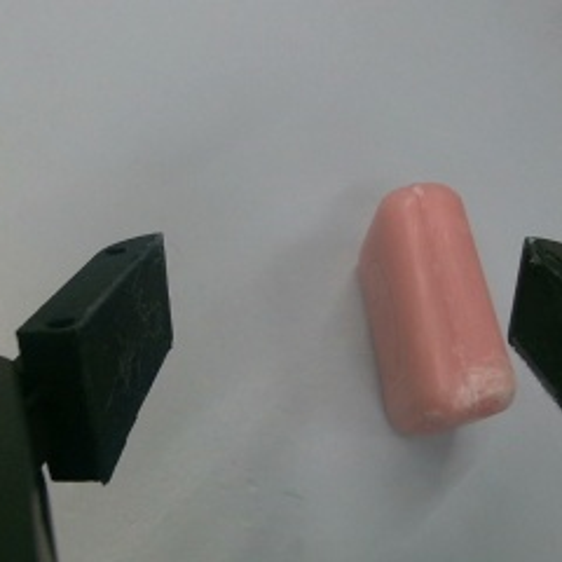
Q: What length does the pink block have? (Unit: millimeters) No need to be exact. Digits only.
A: 76
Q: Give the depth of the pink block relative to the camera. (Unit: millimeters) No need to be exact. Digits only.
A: 150
